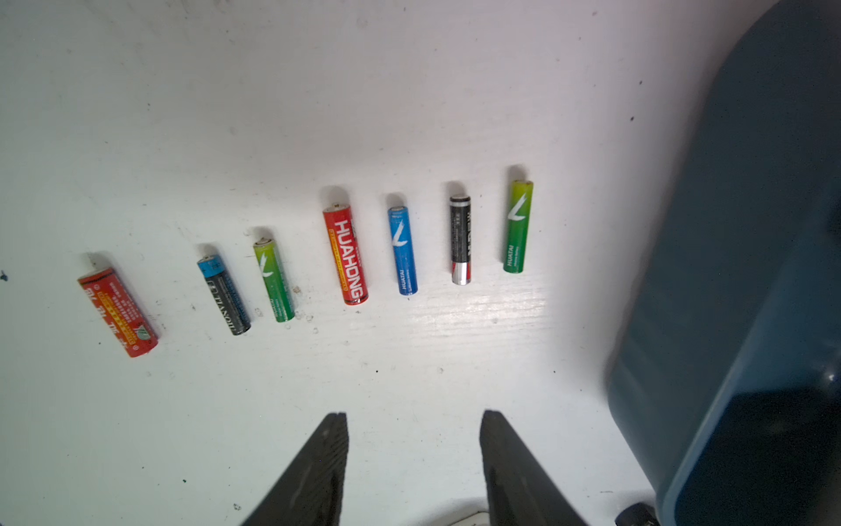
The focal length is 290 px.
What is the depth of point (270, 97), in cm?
13.1
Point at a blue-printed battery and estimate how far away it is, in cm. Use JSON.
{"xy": [398, 214], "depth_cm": 14.1}
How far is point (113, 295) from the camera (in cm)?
15.5
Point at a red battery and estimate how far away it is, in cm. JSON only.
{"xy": [103, 287], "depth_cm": 15.2}
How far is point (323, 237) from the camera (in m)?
0.154
